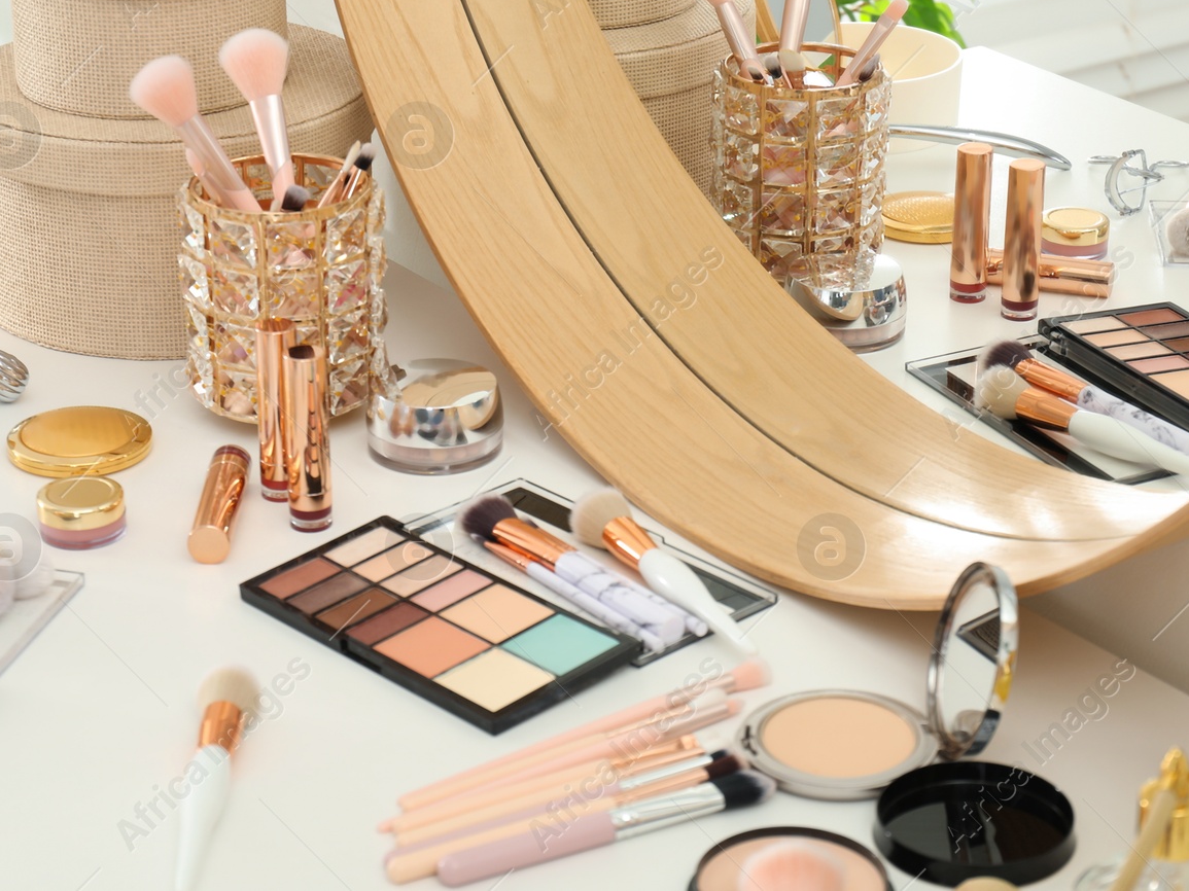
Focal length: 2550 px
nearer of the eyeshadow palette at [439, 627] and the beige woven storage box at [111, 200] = The eyeshadow palette.
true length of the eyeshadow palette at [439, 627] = 0.16 metres.
